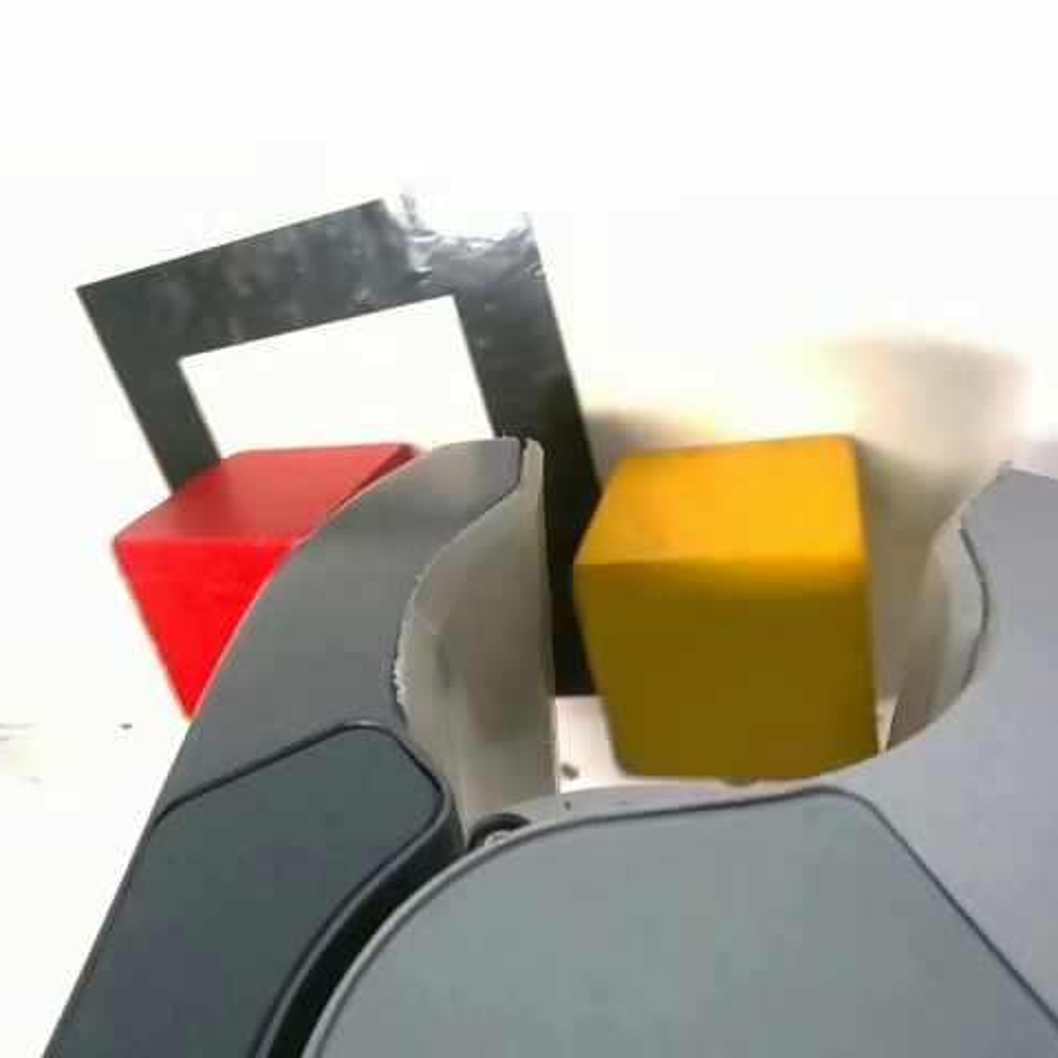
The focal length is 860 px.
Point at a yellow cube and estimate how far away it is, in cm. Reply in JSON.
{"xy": [721, 560], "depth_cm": 11.7}
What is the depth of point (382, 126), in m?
0.141
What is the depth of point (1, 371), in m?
0.188
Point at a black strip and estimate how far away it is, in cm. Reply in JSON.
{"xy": [369, 258], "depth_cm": 15.3}
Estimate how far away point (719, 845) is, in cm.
5.8
